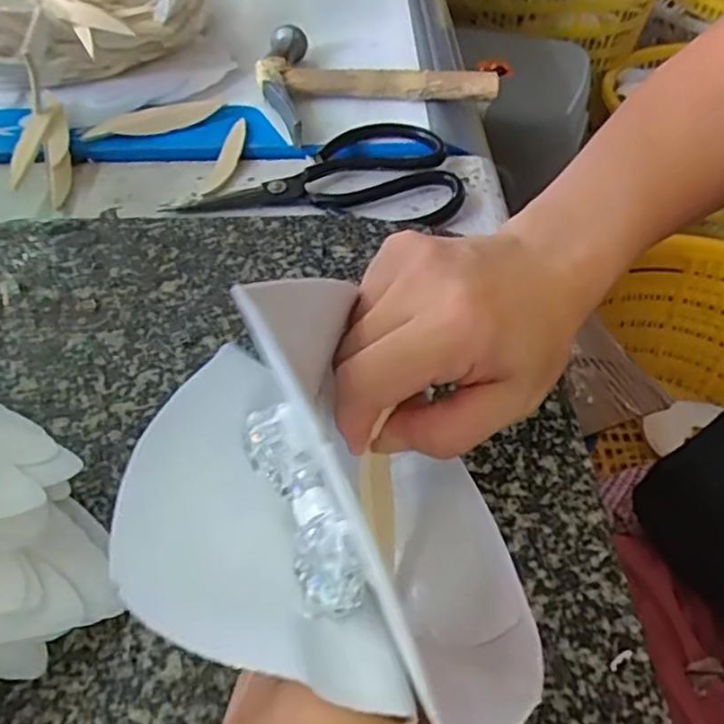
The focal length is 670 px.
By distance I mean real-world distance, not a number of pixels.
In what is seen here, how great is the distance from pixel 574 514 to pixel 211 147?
1.127ft

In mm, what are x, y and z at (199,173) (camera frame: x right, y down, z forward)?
(-112, -131, 454)

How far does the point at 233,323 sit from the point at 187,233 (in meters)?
0.081

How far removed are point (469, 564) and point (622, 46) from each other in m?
1.451

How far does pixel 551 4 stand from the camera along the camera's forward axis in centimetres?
126.3

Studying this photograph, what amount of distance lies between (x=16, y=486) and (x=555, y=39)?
1353 millimetres

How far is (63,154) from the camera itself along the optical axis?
1.445 feet

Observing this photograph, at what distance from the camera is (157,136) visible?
18.37 inches

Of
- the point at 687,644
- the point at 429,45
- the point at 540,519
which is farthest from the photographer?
the point at 429,45

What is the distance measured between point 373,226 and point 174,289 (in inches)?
4.66

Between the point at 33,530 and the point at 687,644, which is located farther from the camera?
the point at 687,644

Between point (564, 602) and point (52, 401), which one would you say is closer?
point (564, 602)

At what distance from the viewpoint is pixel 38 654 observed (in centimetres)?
23.8

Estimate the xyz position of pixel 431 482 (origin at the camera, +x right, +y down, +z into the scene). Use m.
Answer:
(0.027, 0.046, 0.269)

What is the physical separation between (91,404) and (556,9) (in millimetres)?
1301

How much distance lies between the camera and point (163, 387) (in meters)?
0.314

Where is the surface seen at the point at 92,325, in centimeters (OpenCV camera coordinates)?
(-13.7, -1.9, 33.8)

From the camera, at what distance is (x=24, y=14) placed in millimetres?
422

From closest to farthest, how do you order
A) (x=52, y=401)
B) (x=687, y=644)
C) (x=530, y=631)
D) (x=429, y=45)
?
(x=530, y=631) < (x=52, y=401) < (x=687, y=644) < (x=429, y=45)

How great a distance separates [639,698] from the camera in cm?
23.4

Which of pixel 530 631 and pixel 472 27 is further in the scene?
pixel 472 27

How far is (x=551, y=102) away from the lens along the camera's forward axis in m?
1.041

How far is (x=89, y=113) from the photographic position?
0.479m
